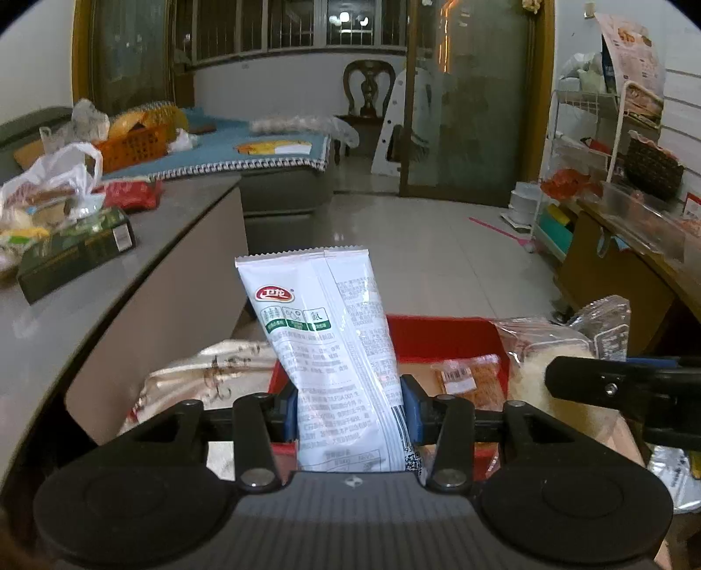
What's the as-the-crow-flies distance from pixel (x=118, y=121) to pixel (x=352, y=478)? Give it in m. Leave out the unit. 1.232
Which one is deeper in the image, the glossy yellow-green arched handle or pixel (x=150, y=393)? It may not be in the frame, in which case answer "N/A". N/A
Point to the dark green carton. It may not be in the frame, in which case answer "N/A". (x=74, y=254)
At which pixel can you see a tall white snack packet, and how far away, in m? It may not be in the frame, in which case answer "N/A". (x=326, y=346), 0.131 m
